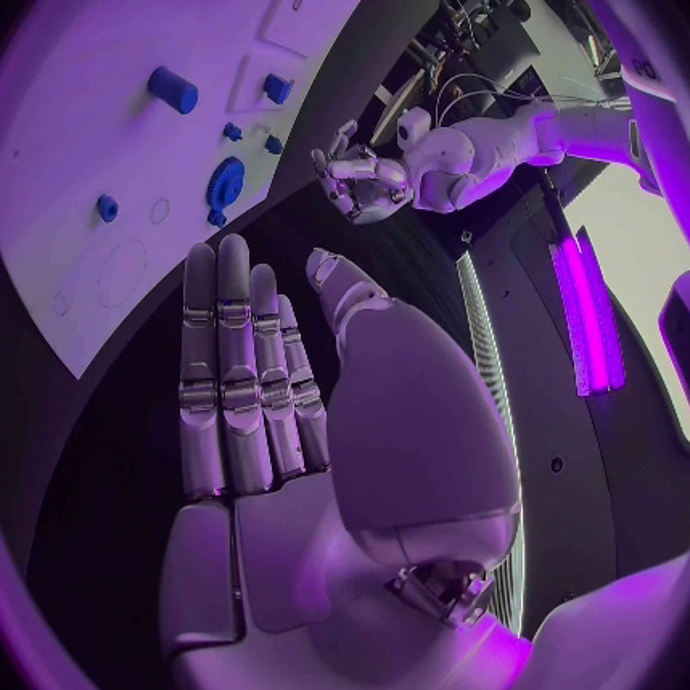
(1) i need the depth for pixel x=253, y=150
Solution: Pixel x=253, y=150 sits about 0.24 m away.
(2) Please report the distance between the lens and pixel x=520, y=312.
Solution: Around 1.57 m.
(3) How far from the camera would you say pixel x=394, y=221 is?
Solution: Its depth is about 1.74 m.
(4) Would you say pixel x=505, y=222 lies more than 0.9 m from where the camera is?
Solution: Yes
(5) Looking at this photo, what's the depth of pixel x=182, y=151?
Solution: 0.13 m or so.
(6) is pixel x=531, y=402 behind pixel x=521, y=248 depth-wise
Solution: No
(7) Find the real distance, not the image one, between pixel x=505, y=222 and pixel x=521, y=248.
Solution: It's about 0.60 m.
